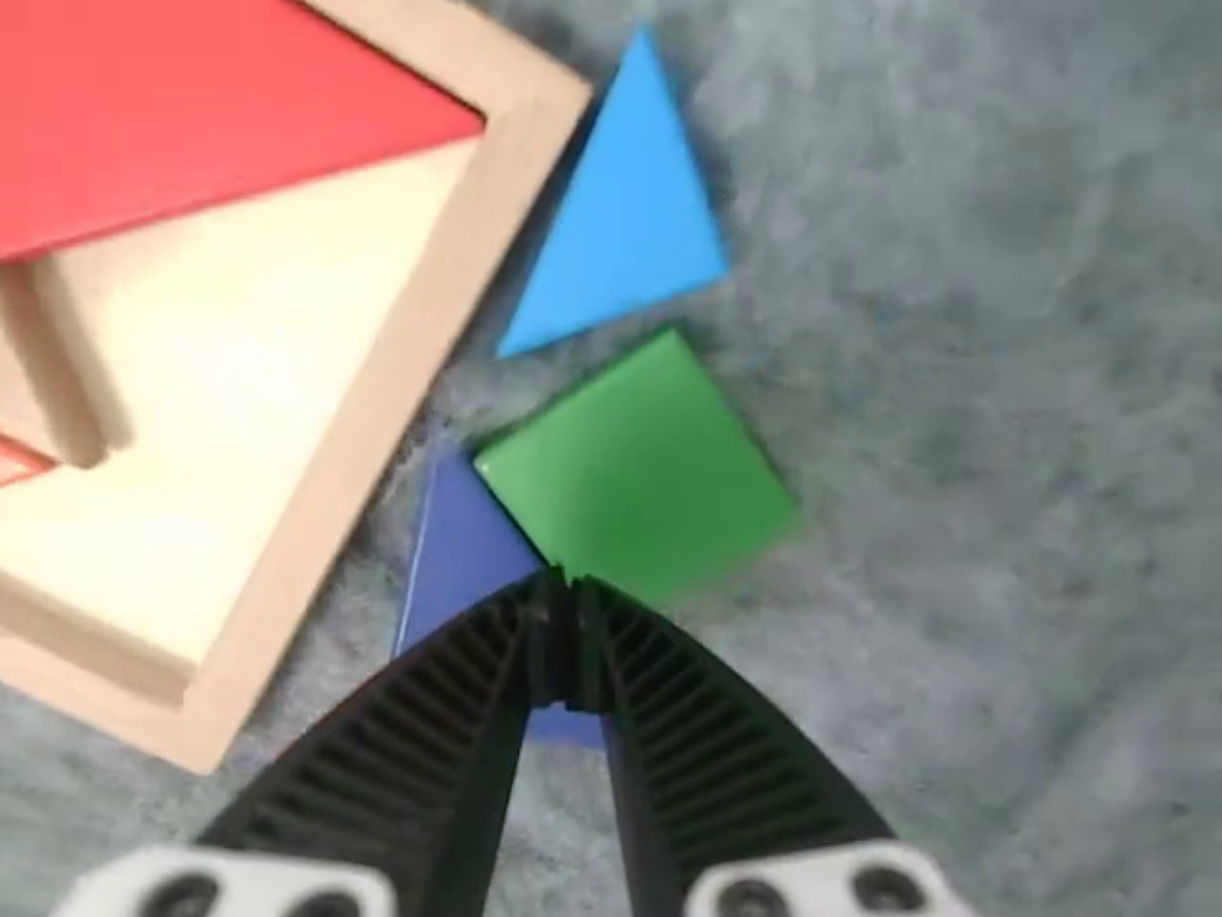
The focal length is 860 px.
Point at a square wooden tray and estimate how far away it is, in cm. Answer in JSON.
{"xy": [382, 440], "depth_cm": 12.4}
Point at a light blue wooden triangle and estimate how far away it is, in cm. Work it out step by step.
Location: (621, 220)
Edge pixels: (566, 190), (727, 261)
Apparent size = √((727 − 566)² + (261 − 190)²) = 176 px
Physical size ≈ 2.3 cm
Depth = focal length × physical size ÷ apparent size = 860 × 2.3 ÷ 176 = 11.2 cm
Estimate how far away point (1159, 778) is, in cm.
14.4
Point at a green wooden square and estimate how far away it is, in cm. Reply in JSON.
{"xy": [636, 472], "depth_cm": 12.4}
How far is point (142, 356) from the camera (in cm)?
12.6
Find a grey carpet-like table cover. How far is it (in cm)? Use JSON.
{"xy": [993, 381], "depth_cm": 12.4}
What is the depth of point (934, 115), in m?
0.11
